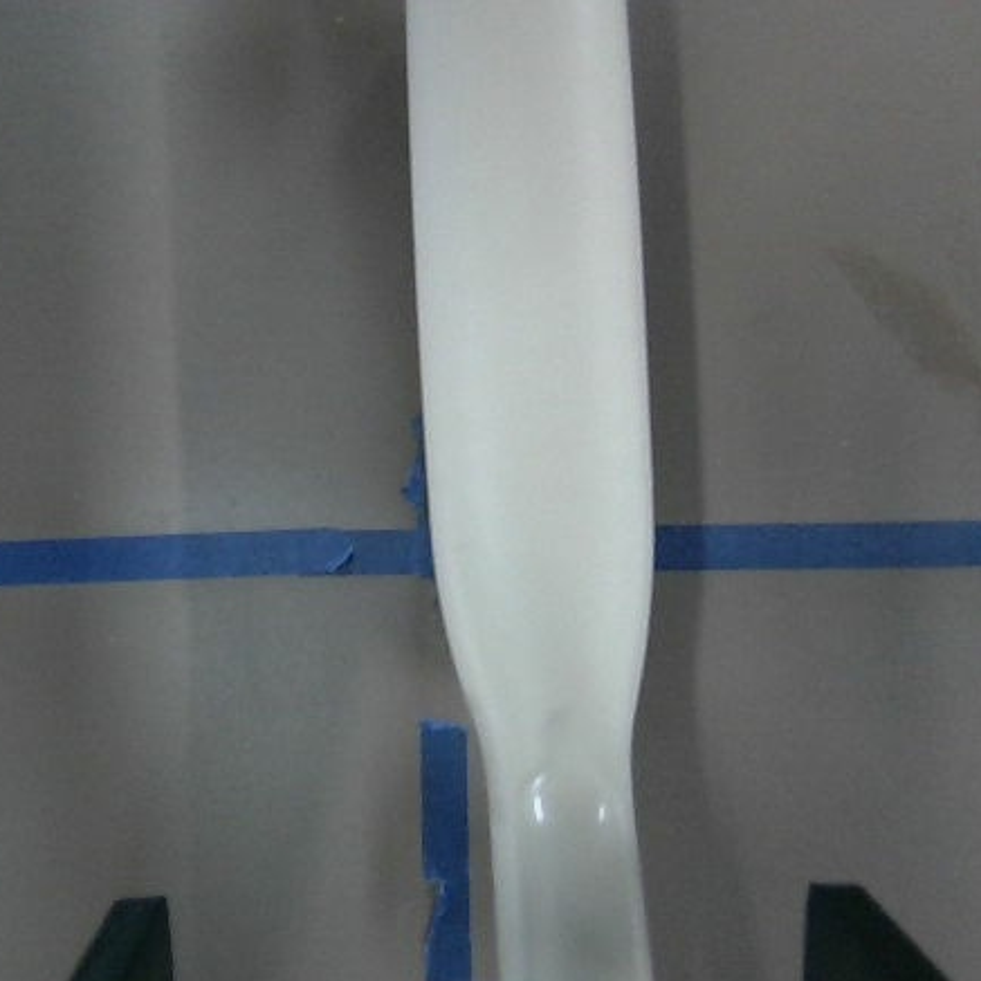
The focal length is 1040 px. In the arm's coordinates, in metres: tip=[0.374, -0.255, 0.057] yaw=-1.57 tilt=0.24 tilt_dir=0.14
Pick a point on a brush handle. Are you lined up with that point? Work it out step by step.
Brush handle: at (519, 84)
Going straight down, the gripper lands at: (469, 841)
Gap right in the picture ≈ 0.011 m
Gap up in the picture ≈ 0.141 m
Picture right, in the arm's axes = (cos(yaw), sin(yaw)) = (cos(-1.57), sin(-1.57)) = (0.001, -1.000)
Picture up, in the arm's axes = (-sin(yaw), cos(yaw)) = (1.000, 0.001)
Move = gap right * picture right + gap up * picture up = 0.011 * (0.001, -1.000) + 0.141 * (1.000, 0.001) = (0.141, -0.011) m
Target = tip + move = (0.374, -0.255) + (0.141, -0.011) = (0.515, -0.266) m
Distance to move = sqrt(0.141^2 + (-0.011)^2) = 0.141 m
Lined up (within 0.02 m)? 0.141 >= 0.02, so no
